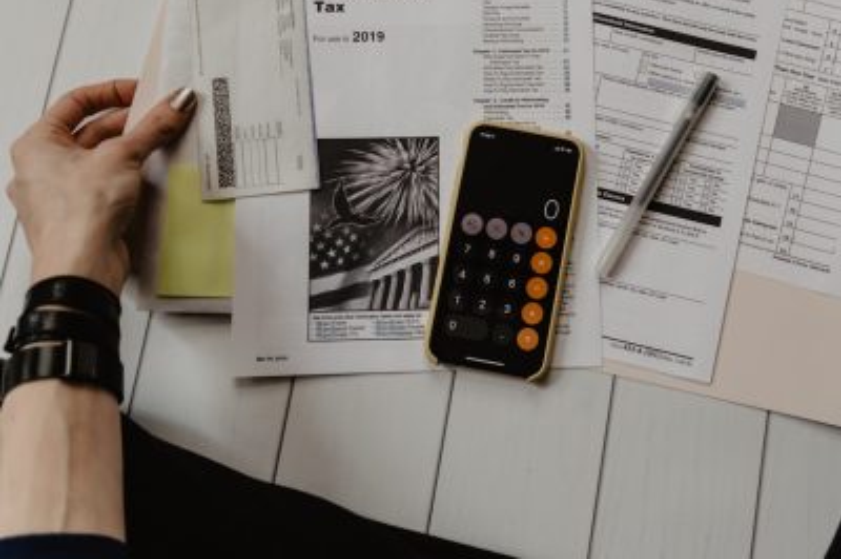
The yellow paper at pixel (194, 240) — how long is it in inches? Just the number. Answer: 3.1
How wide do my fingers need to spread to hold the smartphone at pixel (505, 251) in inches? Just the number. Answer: 2.9
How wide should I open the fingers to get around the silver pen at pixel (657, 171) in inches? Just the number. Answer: 0.4
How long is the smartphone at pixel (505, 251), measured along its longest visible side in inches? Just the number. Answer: 5.6
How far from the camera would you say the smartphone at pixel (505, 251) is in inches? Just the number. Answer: 37.3
